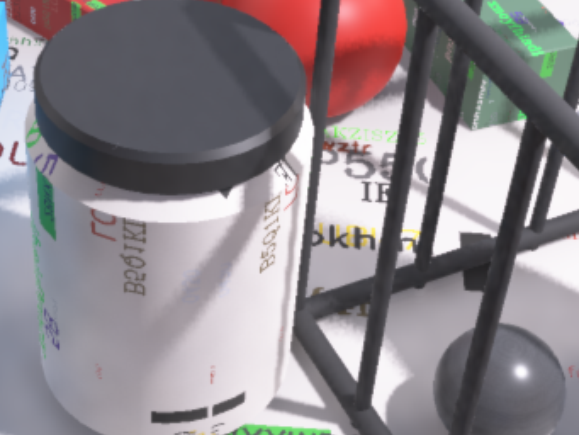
Quick one: depth of the jar at (167, 216) (cm)?
35.3

Tell me the distance between the jar at (167, 216) and the spot at pixel (540, 386). Use cm.
13.4

Looking at this photo, what's the depth of the spot at pixel (17, 55) (cm)?
57.4

80 cm — is the spot at pixel (192, 250) closer than that to the camera? Yes or no?
Yes.

how about the spot at pixel (540, 386), is it farther than 100 cm from the camera
Yes or no?
No.

Measure the straight-line distance from the spot at pixel (450, 352) to the spot at pixel (17, 55). Use cm.
25.6

Looking at this photo, is the spot at pixel (301, 33) or the spot at pixel (450, 352) farther from where the picture was taken?
spot at pixel (301, 33)

Estimate how far from the lens the spot at pixel (82, 38) is. Use cm.
37.8

